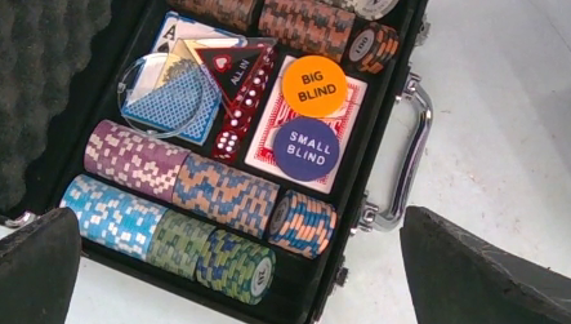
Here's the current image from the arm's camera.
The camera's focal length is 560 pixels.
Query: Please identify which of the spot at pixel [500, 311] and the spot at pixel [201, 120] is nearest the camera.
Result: spot at pixel [500, 311]
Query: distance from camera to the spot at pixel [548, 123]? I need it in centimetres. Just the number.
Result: 44.8
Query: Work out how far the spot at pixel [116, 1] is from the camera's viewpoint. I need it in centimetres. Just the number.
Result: 40.4
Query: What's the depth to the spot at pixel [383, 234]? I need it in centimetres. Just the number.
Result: 41.8
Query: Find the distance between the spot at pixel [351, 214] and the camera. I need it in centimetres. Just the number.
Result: 38.2
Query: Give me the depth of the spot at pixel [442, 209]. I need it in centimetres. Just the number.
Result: 42.5
